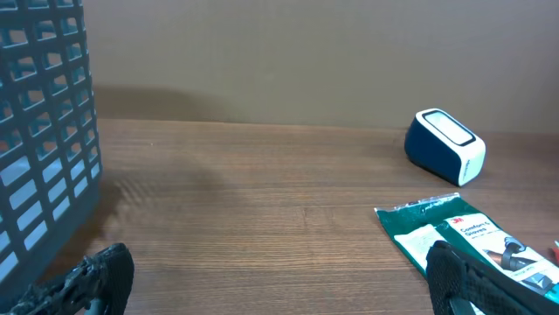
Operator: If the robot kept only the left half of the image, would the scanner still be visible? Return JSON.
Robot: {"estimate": "no"}
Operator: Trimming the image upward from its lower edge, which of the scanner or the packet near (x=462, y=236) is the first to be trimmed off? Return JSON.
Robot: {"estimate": "the packet"}
